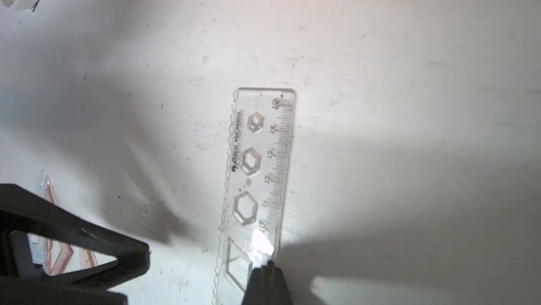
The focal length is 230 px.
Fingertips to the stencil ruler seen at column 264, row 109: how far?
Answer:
0.067 m
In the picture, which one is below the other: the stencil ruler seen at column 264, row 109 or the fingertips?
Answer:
the fingertips
